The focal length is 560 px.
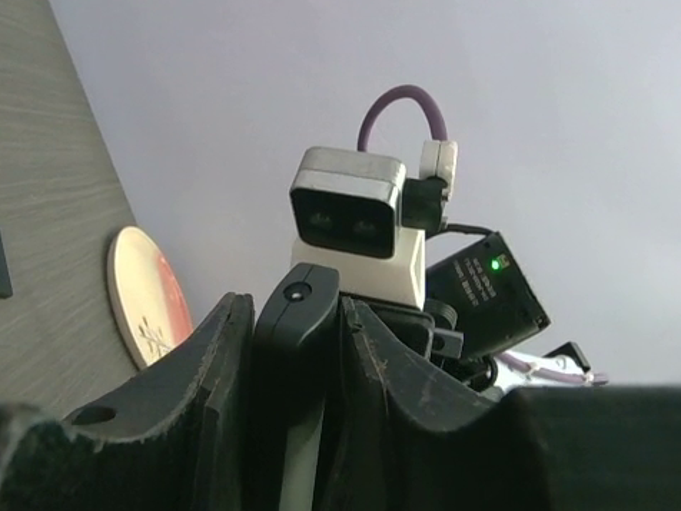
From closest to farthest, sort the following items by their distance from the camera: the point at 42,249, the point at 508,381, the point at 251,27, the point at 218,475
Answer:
the point at 218,475
the point at 508,381
the point at 42,249
the point at 251,27

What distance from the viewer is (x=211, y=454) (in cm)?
7.7

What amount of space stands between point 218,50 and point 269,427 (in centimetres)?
70.4

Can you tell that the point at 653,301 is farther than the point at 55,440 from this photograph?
Yes

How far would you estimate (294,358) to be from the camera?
4.82 inches

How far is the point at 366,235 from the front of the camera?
226 millimetres

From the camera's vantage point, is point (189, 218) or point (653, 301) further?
point (653, 301)

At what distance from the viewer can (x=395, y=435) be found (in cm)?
6.5

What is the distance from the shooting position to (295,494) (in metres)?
0.135

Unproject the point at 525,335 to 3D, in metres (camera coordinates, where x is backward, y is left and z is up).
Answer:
(-0.294, -0.094, -0.041)

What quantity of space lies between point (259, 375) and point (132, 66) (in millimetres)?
720

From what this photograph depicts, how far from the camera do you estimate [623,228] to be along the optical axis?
0.816m

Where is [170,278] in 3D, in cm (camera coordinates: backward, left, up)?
(-74.6, 22.9, -3.1)

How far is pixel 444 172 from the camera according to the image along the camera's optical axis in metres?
0.226

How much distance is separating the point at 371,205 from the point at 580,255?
0.692 m

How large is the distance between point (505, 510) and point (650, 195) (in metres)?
0.884

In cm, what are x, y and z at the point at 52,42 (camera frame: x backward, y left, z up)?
(-64.7, 34.8, 25.7)

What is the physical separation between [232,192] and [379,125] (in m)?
0.223

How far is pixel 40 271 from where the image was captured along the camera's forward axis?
458 millimetres

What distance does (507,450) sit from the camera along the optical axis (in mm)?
40

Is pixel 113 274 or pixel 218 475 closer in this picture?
pixel 218 475

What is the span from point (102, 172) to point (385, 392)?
0.672 meters

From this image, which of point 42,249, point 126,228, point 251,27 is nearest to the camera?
point 42,249
